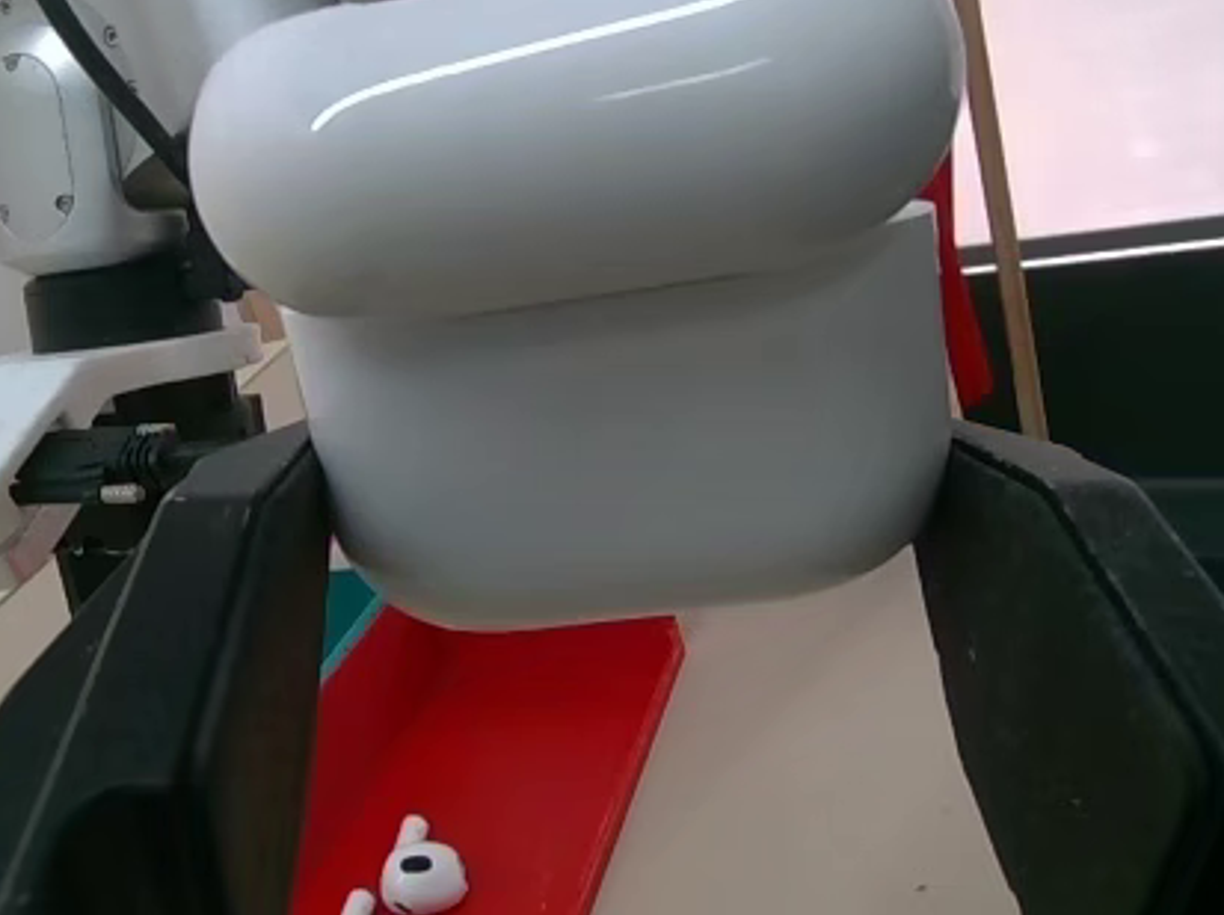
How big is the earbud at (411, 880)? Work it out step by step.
True span ≈ 1.7 cm
Edges: (387, 905), (446, 846)
Apparent span = √((446 − 387)² + (905 − 846)²) = 83 px
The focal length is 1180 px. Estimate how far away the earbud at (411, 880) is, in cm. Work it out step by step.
Depth = focal length × true span ÷ apparent span = 1180 × 1.7 ÷ 83 = 24.2 cm
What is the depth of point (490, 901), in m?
0.243
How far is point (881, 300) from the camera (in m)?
0.084
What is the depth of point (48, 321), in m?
0.269
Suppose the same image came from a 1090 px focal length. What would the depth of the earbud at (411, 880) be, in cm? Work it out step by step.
Depth = focal length × true span ÷ apparent span = 1090 × 1.7 ÷ 83 = 22.3 cm
